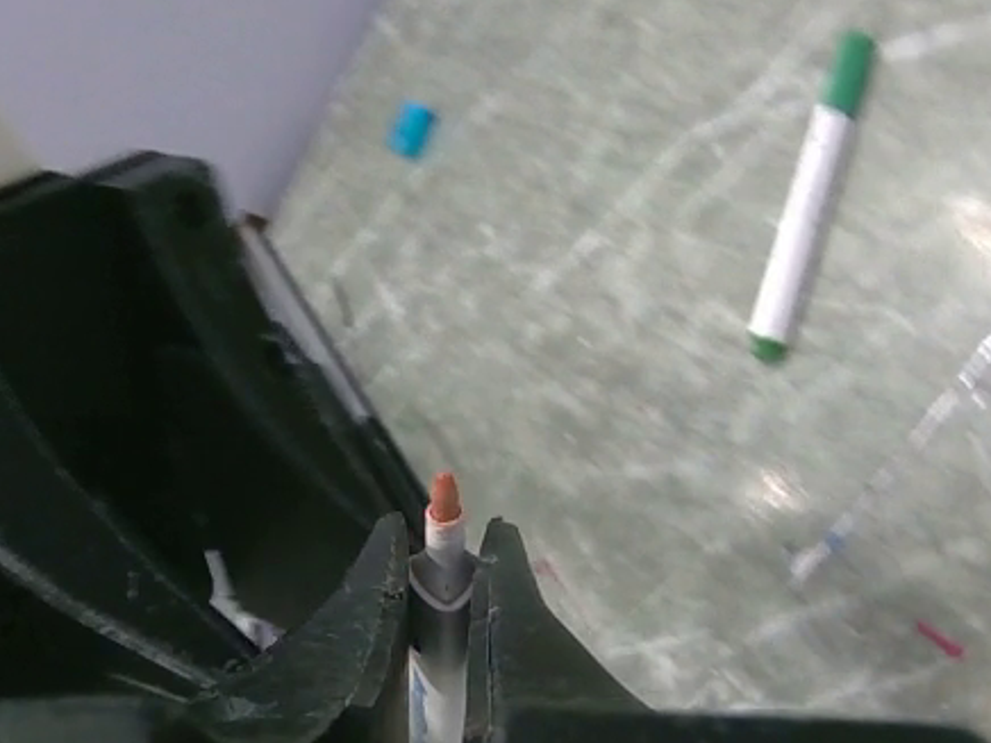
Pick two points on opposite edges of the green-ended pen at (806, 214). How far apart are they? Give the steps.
Real span ~ 12.4 cm
Opposite edges: (763, 360), (860, 33)
Apparent span = sqrt((860 - 763)**2 + (360 - 33)**2) = 341 px
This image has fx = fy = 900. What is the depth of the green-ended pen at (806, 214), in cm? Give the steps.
Distance from the camera = focal length * real span / apparent span = 900 * 12.4 / 341 = 32.7 cm
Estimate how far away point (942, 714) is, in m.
0.264
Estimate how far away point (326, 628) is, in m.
0.097
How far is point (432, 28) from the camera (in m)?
0.566
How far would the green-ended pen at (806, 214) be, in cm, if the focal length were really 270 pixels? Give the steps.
Distance from the camera = focal length * real span / apparent span = 270 * 12.4 / 341 = 9.8 cm
